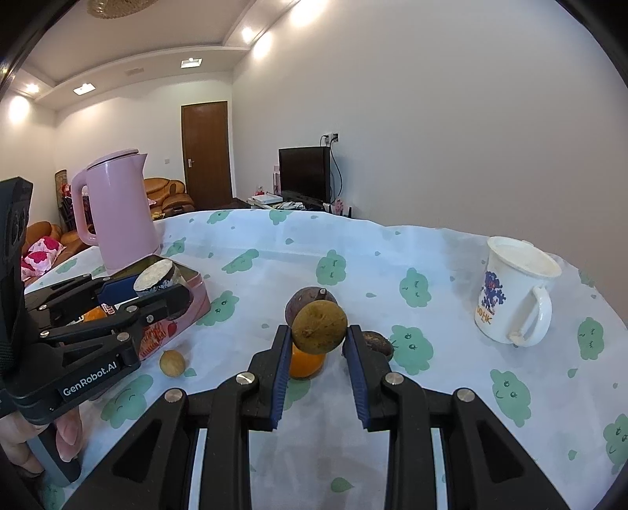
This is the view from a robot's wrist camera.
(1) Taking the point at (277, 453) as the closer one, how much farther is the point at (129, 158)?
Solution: 6.8 in
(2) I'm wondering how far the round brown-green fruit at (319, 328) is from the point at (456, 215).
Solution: 49.0 in
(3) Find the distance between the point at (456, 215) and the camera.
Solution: 42.4 in
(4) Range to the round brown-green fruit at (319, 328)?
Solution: 4.3 in
